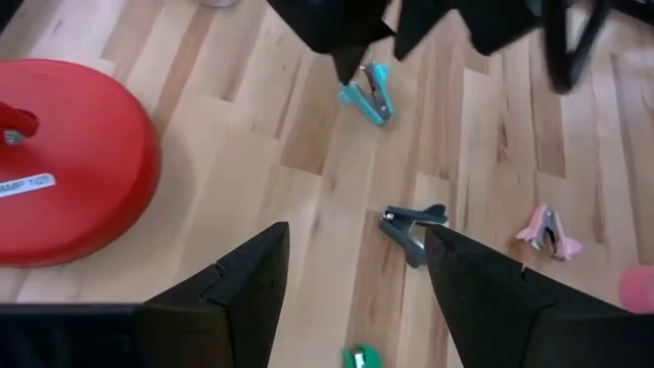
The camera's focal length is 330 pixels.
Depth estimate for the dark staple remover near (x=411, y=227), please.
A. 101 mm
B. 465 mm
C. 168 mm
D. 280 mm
D
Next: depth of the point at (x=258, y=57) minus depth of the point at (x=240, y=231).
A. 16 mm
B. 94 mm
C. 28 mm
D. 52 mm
D
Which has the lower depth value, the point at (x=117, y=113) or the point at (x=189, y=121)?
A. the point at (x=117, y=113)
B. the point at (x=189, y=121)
A
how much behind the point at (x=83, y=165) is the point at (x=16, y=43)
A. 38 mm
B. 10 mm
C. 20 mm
A
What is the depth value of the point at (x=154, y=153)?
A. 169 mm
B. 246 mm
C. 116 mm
B
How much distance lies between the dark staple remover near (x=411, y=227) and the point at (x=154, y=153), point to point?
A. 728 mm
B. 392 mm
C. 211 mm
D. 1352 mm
C
